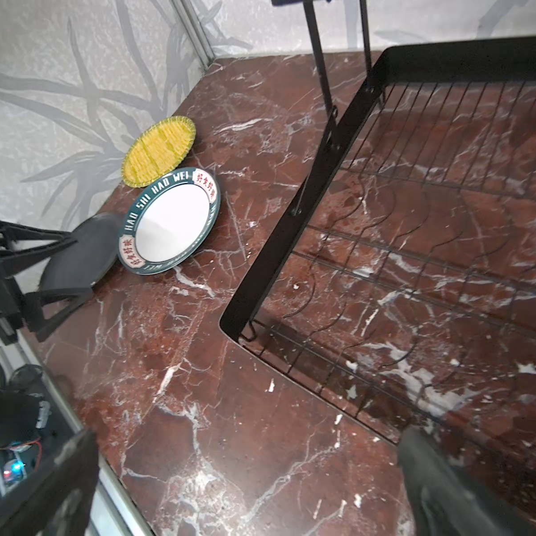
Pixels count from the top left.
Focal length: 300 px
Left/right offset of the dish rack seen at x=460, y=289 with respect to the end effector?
21.0 centimetres to the right
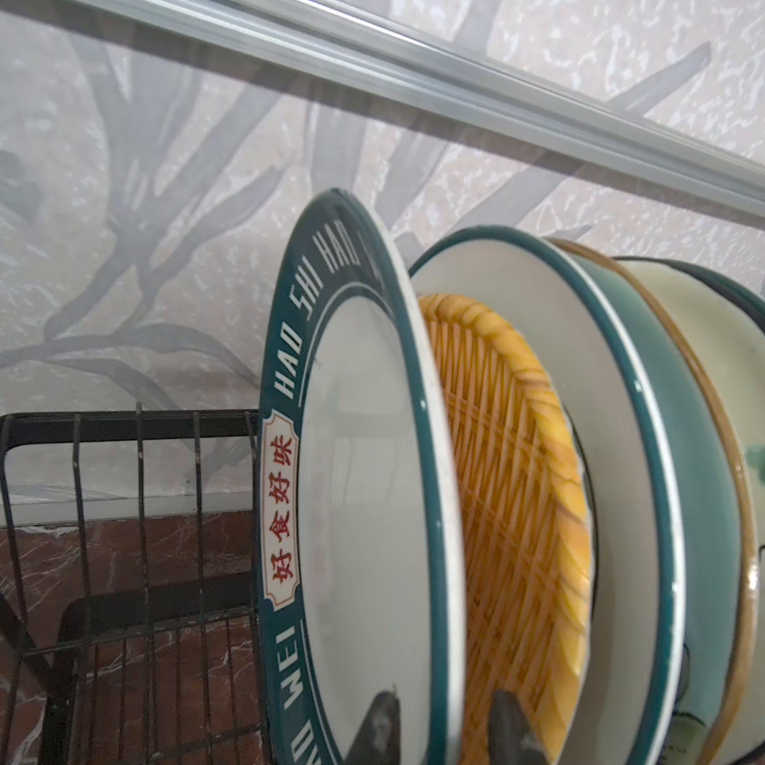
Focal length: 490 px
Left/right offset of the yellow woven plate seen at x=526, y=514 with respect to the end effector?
2.2 centimetres to the right
